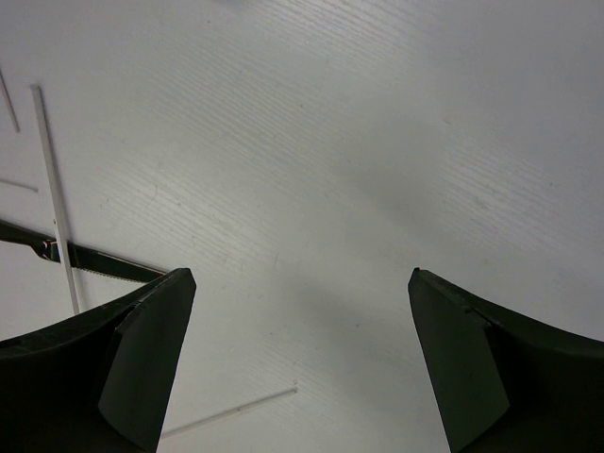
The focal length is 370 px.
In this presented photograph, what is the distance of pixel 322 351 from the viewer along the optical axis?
10.36 inches

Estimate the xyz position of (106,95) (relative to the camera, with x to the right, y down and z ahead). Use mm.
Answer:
(-131, -88, 251)

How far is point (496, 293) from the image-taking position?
22.6cm

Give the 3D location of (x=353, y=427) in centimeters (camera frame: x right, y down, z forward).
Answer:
(4.1, 15.0, 27.3)

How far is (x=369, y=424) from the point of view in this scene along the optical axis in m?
0.270

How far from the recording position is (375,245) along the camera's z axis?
9.27 inches

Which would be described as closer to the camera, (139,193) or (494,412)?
(494,412)

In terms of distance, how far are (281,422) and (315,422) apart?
2.7 cm

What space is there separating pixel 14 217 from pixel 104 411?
0.283 m

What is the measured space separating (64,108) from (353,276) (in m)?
0.233

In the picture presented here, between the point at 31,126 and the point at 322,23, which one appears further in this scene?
the point at 31,126

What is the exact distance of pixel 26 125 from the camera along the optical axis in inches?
10.64

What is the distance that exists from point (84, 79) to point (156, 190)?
8.9 cm

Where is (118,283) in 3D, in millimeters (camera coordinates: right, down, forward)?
(-140, 46, 288)

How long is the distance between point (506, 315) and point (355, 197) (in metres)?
0.145

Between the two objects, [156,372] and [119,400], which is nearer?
[119,400]

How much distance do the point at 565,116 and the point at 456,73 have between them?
0.202 feet

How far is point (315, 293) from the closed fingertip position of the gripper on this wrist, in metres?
0.108

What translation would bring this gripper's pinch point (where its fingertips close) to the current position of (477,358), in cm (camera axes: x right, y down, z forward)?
(4.3, 1.2, -5.9)

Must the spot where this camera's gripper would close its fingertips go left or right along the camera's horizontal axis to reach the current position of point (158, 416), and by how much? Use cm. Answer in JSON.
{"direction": "left", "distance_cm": 4.4}

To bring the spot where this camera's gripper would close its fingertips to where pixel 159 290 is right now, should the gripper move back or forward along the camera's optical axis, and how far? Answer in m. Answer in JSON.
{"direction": "back", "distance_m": 0.032}

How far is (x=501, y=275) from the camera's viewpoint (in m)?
0.223

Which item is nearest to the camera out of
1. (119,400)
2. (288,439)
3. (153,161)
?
(119,400)

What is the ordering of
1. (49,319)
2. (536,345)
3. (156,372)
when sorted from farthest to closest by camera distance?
(49,319) → (156,372) → (536,345)

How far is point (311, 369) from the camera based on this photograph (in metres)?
0.269

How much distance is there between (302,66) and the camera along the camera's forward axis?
21.8cm

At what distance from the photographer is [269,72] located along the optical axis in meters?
0.223
